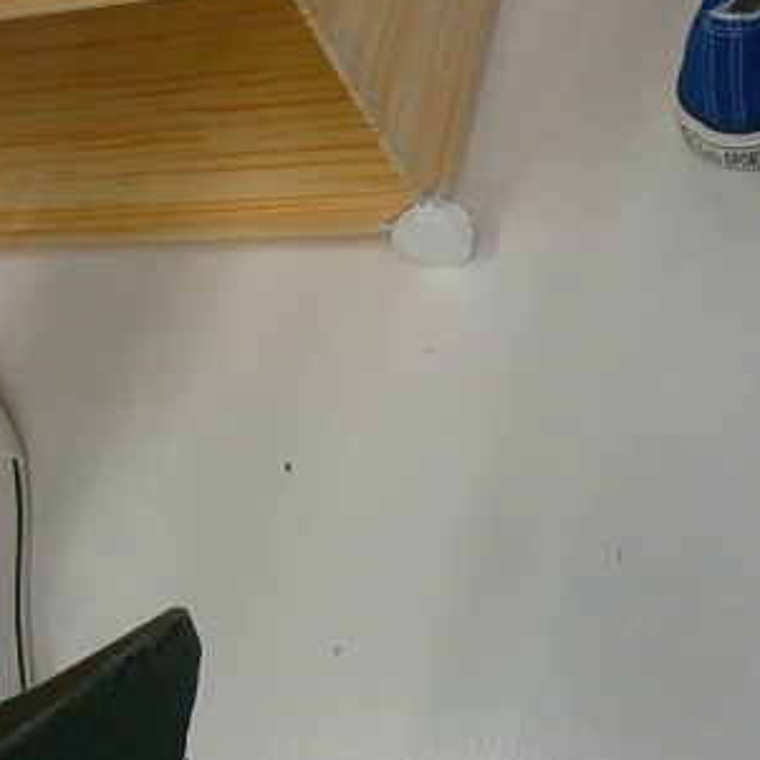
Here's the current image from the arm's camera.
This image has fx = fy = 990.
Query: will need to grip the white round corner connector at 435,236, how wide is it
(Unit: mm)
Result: About 36 mm
